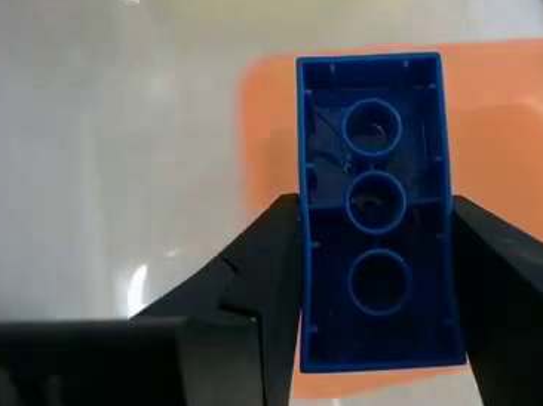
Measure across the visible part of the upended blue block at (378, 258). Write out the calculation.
Real size: about 6.3 cm
Edge pixels: (370, 57), (383, 367)
Size in the image = sqrt((383 - 370)^2 + (367 - 57)^2) = 310 px
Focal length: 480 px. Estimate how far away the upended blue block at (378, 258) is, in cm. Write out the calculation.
Distance from the camera = focal length * real size / size in the image = 480 * 6.3 / 310 = 9.8 cm
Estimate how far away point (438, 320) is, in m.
0.095
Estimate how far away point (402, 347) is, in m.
0.095
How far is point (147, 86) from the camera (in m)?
0.246
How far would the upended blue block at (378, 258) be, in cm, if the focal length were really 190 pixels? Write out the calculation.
Distance from the camera = focal length * real size / size in the image = 190 * 6.3 / 310 = 3.9 cm
